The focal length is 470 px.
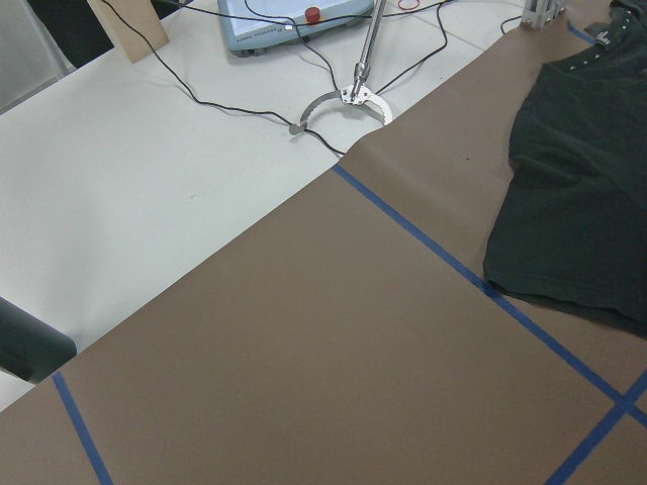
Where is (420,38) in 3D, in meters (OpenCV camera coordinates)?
(0.179, -0.386, 0.879)

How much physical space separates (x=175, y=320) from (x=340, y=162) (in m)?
0.279

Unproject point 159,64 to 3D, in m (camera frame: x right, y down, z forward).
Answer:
(-0.337, -0.371, 0.961)

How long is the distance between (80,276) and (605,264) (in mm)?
690

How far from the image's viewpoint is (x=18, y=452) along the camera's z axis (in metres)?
0.474

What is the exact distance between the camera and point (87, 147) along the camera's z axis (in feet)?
2.816

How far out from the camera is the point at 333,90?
0.839 meters

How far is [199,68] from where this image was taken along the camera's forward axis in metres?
0.933

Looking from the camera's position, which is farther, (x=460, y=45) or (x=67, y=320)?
(x=460, y=45)

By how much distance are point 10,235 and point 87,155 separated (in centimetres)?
18.8

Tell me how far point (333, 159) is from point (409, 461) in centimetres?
47.5

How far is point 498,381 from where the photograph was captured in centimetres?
43.8

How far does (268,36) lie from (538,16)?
18.94 inches

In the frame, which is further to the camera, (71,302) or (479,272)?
(71,302)

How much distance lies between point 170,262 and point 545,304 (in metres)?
0.502

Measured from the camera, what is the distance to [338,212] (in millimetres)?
567

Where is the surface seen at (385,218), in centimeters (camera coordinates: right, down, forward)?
(7.2, -3.1, 55.2)

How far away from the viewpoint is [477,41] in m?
0.849

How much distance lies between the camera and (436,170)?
578mm

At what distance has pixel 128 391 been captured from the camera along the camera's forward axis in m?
0.490

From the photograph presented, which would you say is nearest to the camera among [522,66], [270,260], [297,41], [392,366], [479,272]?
[392,366]

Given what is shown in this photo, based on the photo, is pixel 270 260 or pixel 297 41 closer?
pixel 270 260

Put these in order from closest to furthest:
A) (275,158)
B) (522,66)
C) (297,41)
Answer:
(522,66), (275,158), (297,41)
